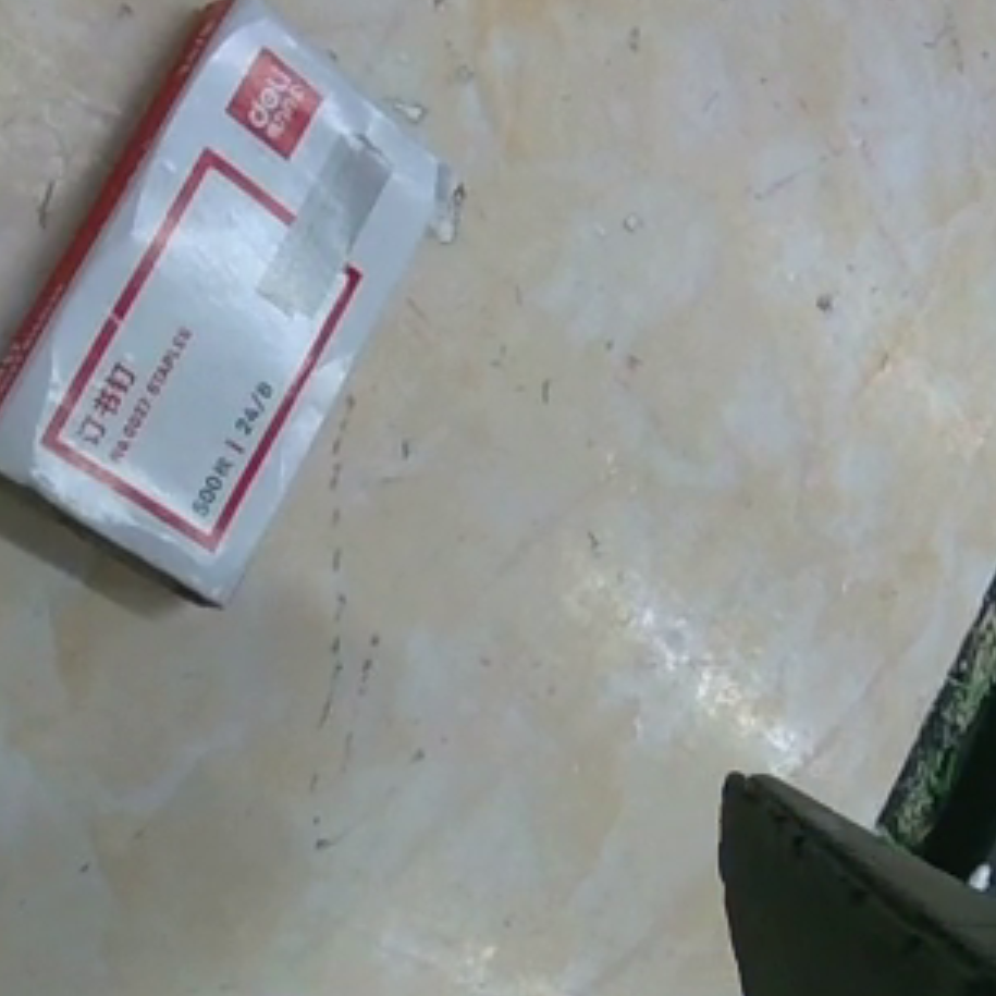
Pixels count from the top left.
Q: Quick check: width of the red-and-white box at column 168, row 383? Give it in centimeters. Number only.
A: 3.9
